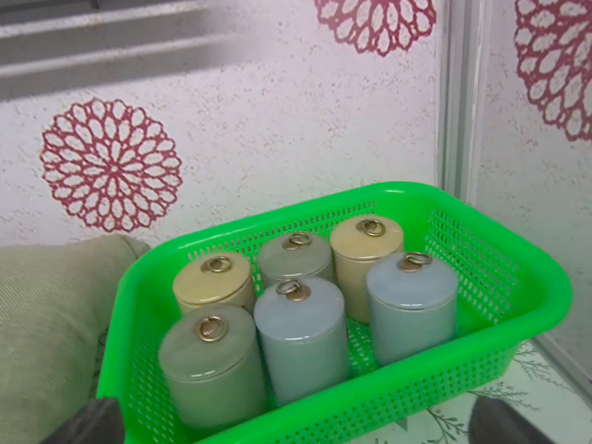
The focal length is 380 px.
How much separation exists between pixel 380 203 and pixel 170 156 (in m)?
0.287

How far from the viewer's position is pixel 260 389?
32.6 centimetres

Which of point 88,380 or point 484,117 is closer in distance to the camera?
point 88,380

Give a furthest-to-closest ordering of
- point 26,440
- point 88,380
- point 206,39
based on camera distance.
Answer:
1. point 206,39
2. point 88,380
3. point 26,440

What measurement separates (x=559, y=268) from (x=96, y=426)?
0.350 meters

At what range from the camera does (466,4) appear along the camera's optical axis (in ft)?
1.493

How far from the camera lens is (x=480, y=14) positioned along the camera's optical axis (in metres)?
0.453

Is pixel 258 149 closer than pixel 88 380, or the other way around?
pixel 88 380

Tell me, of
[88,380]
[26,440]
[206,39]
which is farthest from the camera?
[206,39]

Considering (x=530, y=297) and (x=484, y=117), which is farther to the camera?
(x=484, y=117)

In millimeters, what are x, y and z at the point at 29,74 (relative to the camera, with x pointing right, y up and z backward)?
(-316, 164, -440)

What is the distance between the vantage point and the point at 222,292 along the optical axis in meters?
0.367

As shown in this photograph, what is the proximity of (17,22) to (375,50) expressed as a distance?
0.427 meters

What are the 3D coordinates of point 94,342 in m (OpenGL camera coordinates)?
(-0.204, -0.113, -0.386)

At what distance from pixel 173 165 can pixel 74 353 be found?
0.809 feet

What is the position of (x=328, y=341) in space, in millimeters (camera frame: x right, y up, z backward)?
(27, -91, -314)

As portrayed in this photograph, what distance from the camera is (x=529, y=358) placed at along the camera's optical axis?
36.7cm

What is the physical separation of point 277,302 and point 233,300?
0.181 feet

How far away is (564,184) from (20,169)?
63.7cm

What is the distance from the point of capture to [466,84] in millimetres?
494

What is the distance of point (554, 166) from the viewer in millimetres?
393

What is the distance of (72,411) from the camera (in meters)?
0.331

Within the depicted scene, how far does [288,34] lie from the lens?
47.0 centimetres
